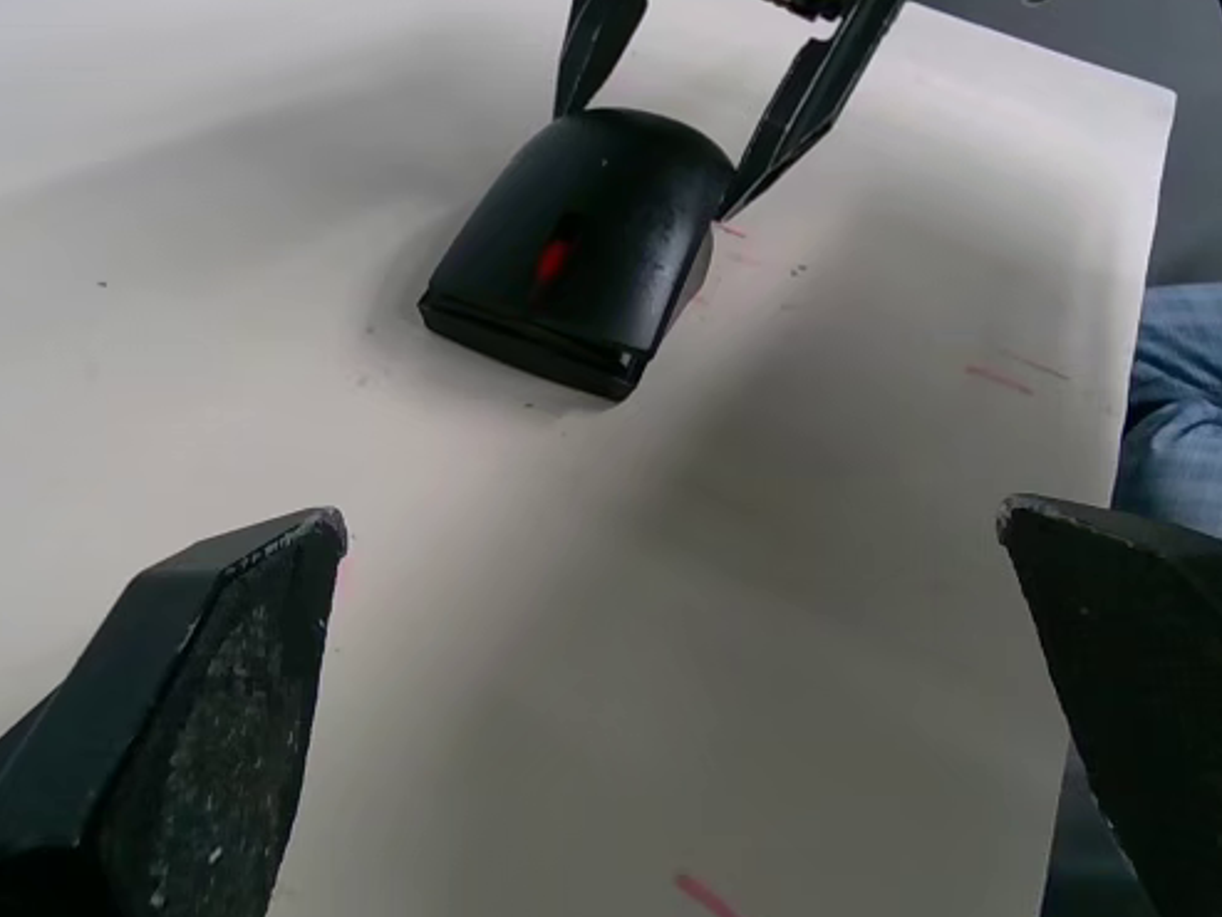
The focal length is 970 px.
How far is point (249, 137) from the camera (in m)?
0.306
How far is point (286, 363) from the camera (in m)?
0.224
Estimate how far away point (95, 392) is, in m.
0.201
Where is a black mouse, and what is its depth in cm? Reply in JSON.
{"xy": [568, 276], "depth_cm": 23.9}
